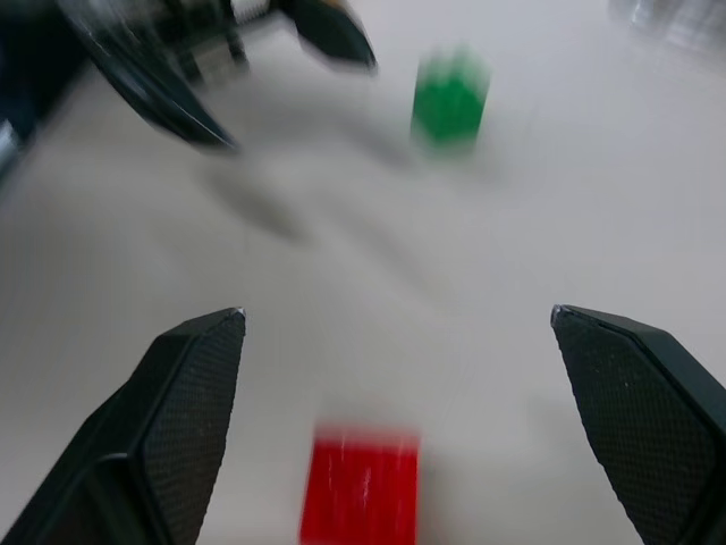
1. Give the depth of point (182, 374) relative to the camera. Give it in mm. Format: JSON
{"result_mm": 69}
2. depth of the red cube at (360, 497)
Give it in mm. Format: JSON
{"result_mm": 129}
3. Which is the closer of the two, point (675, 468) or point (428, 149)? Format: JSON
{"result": "point (675, 468)"}
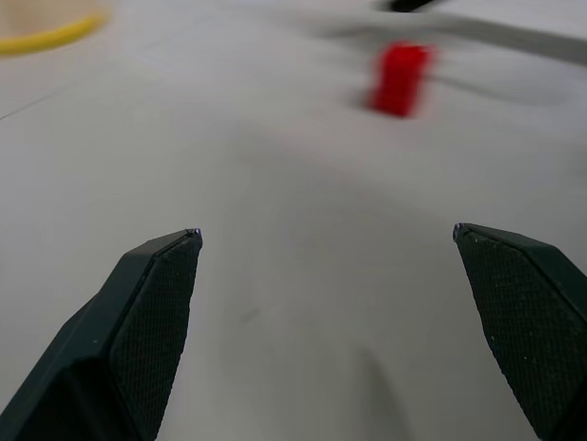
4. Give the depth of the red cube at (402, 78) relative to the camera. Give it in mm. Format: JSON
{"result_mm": 238}
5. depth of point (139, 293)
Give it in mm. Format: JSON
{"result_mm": 66}
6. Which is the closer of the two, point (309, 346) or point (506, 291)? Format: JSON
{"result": "point (506, 291)"}
